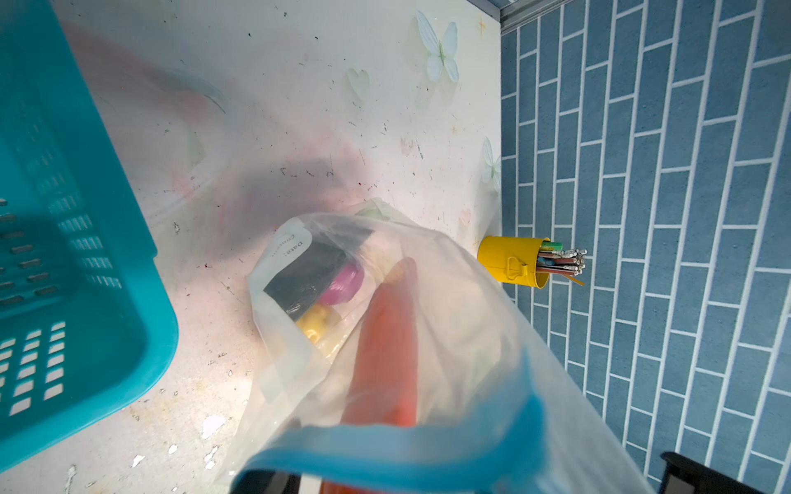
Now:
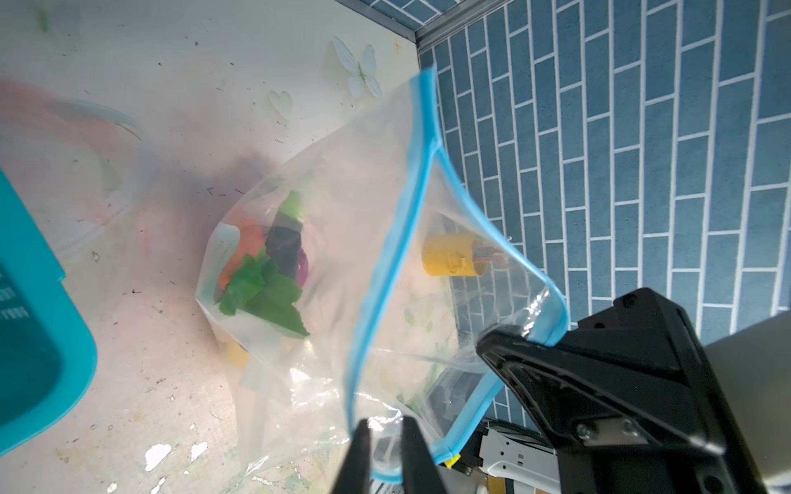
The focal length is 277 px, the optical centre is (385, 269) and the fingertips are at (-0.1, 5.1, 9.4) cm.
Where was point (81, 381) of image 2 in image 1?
[162, 362]
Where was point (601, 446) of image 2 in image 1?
out of view
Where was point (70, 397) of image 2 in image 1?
[151, 376]
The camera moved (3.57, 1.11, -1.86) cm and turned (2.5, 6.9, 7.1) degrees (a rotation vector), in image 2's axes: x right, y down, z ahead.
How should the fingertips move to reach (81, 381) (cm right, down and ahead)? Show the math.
Match in image 1: (162, 362)
Lens distortion: small
With the camera's turn undone = (162, 362) rotated by (-2.5, -6.9, -7.1) degrees = (112, 420)
Parallax in y = 420 − 381 = 39 px
Pixels from centre = 420 − 269 = 151 px
Depth = (focal length × move down − pixels from centre × move ahead) ÷ parallax = (277 × 1.11 − 151 × (-1.86)) ÷ 39 = (307.47 − (-280.86)) ÷ 39 = 588.33 ÷ 39 = 15.1 cm
Right of the camera ≈ -16.6 cm
Down from the camera ≈ 5.6 cm
Offset = (right, down, depth) − fingertips = (-16.6, 5.6, 15.1) − (-0.1, 5.1, 9.4) = (-16.5, 0.5, 5.7) cm
Between the fingers? no
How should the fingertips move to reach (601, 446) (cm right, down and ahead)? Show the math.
Match in image 1: out of view, so can't triangulate
Depth by eye ≈ 12.5 cm
Right of the camera ≈ 9.8 cm
Down from the camera ≈ 7.4 cm
Offset = (right, down, depth) − fingertips = (9.8, 7.4, 12.5) − (-0.1, 5.1, 9.4) = (9.9, 2.3, 3.1) cm
Between the fingers? no
